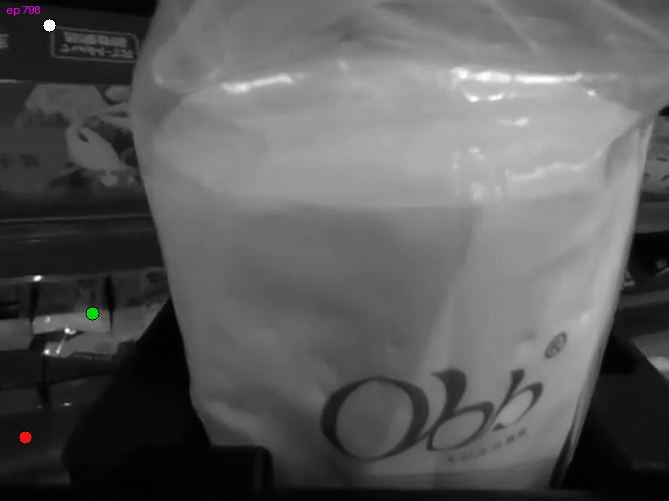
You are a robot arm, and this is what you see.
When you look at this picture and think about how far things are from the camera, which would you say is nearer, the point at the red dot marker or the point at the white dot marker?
point at the white dot marker
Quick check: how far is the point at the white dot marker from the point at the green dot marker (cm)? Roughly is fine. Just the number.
51
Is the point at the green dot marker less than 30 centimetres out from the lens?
no
